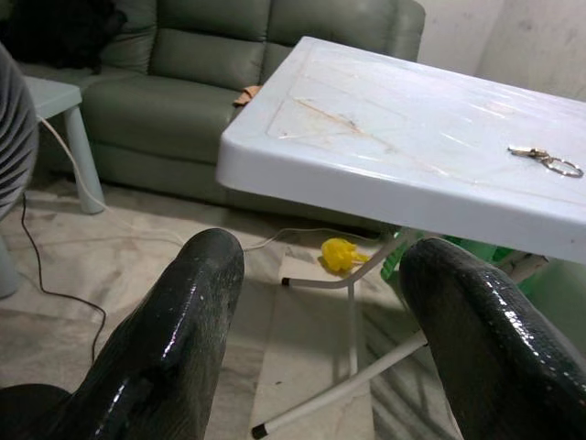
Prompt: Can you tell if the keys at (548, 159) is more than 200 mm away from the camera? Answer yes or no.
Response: Yes.

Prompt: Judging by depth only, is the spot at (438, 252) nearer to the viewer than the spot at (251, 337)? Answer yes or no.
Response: Yes.

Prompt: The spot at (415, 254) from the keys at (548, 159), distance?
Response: Around 440 mm.

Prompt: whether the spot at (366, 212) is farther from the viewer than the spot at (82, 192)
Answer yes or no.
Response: No.

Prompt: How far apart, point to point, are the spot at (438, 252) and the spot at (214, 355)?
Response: Around 56 mm.

